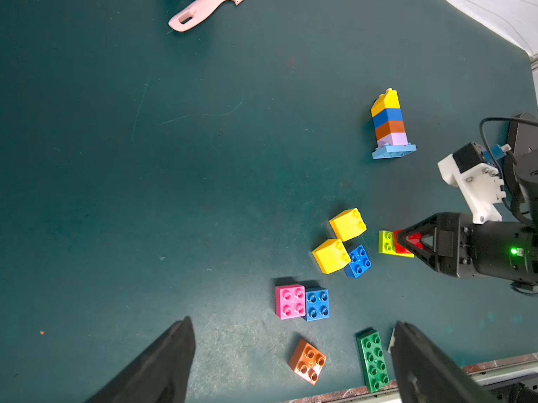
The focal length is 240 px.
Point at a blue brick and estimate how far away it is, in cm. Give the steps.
Position in the image: (359, 265)
Opposite edges: (345, 271), (367, 255)
Apparent span = sqrt((367 - 345)^2 + (271 - 255)^2) = 27 px
Physical span ≈ 3.7 cm
Distance from the camera = focal length * physical span / apparent span = 240 * 3.7 / 27 = 32.9 cm
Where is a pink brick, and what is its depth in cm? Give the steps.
Position in the image: (289, 308)
Opposite edges: (275, 302), (305, 301)
Apparent span = sqrt((305 - 275)^2 + (302 - 301)^2) = 30 px
Physical span ≈ 3.5 cm
Distance from the camera = focal length * physical span / apparent span = 240 * 3.5 / 30 = 28.0 cm
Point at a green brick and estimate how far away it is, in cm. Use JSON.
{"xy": [371, 352], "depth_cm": 31.2}
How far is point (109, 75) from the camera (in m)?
0.250
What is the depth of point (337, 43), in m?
0.376
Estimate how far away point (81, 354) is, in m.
0.212
